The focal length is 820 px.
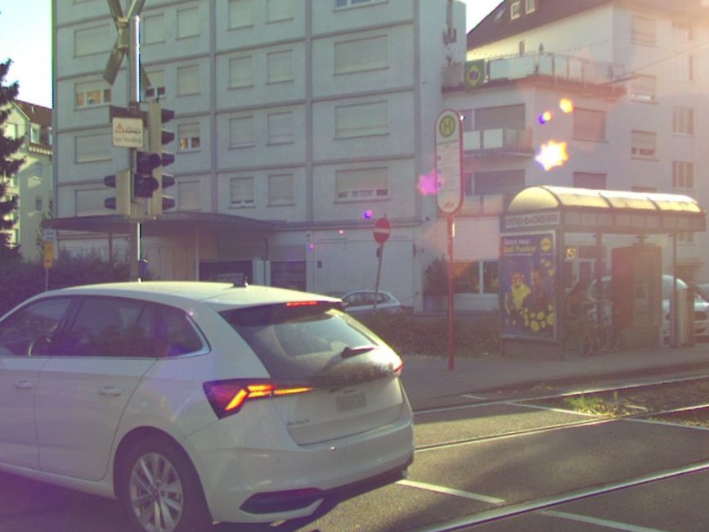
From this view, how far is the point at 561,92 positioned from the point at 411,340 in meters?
37.4

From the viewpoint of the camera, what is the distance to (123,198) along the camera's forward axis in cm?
4250

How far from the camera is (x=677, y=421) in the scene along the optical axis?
834cm

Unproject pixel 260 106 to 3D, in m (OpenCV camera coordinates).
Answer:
(-4.63, -7.53, 39.52)

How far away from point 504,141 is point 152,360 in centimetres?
3624

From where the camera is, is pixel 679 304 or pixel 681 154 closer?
pixel 679 304

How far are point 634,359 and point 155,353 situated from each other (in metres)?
10.7

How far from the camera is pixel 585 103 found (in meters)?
40.9

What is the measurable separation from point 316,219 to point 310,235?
0.75 m

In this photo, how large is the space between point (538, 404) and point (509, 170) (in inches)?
1211

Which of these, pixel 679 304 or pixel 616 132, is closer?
pixel 679 304

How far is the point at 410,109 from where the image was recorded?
37.0 m

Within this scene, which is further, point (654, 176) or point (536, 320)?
point (654, 176)

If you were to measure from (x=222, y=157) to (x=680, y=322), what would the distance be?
27.2 metres

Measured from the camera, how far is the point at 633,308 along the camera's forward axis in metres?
16.6

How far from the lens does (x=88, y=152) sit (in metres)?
43.5

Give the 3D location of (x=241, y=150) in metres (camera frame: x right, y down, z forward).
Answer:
(-5.61, -5.56, 39.91)

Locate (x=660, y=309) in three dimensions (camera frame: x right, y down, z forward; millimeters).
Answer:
(5883, 838, 17017)

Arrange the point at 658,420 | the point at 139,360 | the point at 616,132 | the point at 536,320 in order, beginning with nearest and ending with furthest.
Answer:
1. the point at 139,360
2. the point at 658,420
3. the point at 536,320
4. the point at 616,132

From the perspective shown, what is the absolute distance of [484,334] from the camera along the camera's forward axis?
18223 mm

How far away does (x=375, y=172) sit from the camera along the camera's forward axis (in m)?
37.6

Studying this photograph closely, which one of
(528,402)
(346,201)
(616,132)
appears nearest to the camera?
(528,402)

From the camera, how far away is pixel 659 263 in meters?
17.1
